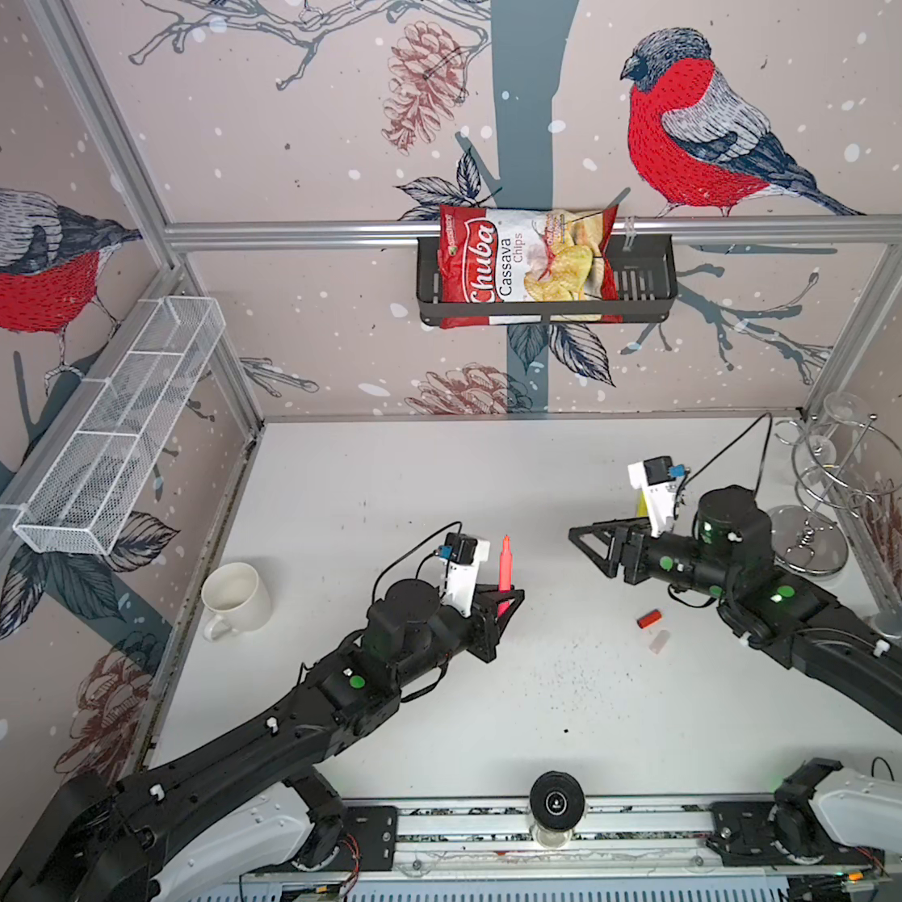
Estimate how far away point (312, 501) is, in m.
1.104
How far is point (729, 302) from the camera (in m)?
1.085
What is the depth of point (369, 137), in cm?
87.1
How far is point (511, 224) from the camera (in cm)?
87.1
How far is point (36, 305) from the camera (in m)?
0.732
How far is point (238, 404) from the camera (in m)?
1.207
